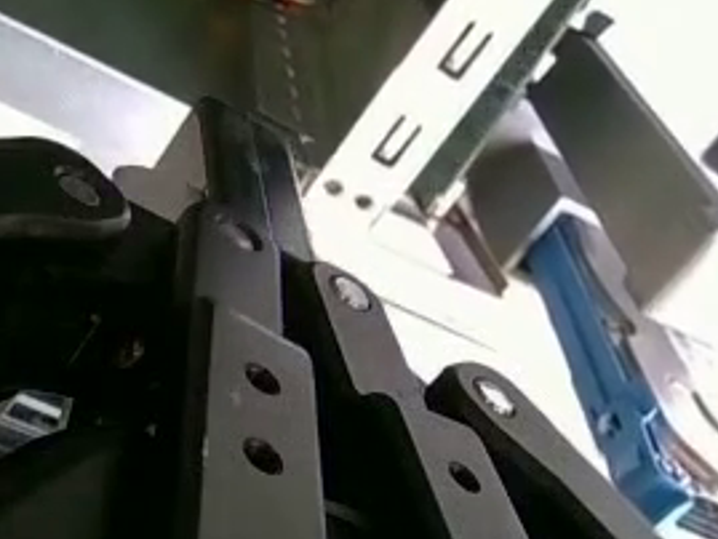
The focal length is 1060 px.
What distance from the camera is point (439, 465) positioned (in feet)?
0.314

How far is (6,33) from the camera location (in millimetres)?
200

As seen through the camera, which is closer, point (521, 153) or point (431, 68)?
point (431, 68)

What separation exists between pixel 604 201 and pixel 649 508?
3.40 inches

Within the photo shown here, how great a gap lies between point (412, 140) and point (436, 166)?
0.116 metres

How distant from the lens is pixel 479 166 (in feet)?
1.341

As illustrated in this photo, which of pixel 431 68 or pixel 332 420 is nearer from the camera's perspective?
pixel 332 420

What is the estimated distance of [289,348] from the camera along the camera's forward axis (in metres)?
0.100

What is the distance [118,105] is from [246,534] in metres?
0.154

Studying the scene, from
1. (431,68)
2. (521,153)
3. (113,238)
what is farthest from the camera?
(521,153)

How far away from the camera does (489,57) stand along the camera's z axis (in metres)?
0.201

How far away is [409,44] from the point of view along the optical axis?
20.2 centimetres

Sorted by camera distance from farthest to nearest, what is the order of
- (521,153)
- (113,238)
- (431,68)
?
(521,153) → (431,68) → (113,238)

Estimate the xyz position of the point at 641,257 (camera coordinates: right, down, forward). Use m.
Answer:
(0.072, -0.004, 0.291)

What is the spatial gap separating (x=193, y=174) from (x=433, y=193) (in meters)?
0.191

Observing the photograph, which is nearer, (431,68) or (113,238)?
(113,238)

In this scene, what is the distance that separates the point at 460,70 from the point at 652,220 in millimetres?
113

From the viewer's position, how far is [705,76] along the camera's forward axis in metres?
0.397

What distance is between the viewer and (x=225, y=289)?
106 mm

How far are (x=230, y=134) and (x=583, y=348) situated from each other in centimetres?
22.3

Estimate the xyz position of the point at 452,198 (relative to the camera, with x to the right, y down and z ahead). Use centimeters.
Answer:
(2.7, -2.2, 32.6)

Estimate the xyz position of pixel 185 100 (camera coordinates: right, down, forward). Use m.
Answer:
(-0.036, -0.035, 0.216)

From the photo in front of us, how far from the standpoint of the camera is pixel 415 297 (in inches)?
11.69
